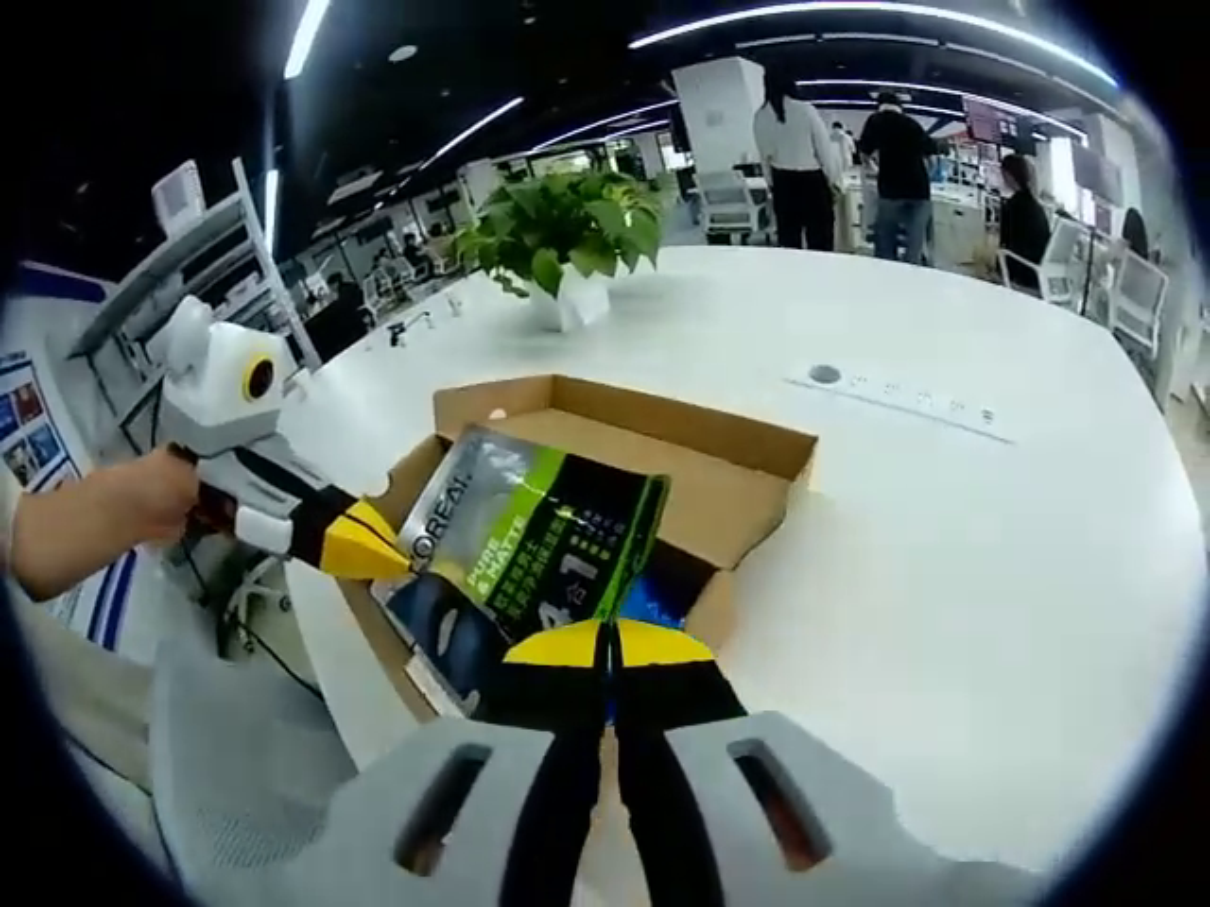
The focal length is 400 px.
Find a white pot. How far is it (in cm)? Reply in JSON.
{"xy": [585, 301], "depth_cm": 68.0}
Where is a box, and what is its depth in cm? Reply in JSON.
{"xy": [715, 473], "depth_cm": 30.6}
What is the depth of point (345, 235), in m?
4.61
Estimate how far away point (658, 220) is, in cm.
68.0
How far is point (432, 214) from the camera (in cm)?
519.4
